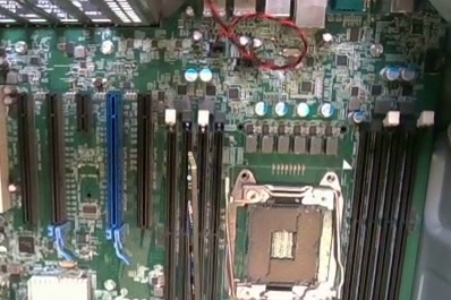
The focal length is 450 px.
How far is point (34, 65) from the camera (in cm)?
29.7
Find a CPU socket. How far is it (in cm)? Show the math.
Pixel: (286, 228)
Edges: (228, 241), (339, 241)
Apparent size = 339 − 228 = 111 px
Actual size ≈ 7.5 cm
Distance = focal length × actual size / apparent size = 450 × 7.5 / 111 = 30.4 cm
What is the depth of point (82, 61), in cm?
29.4
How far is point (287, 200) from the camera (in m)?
0.30
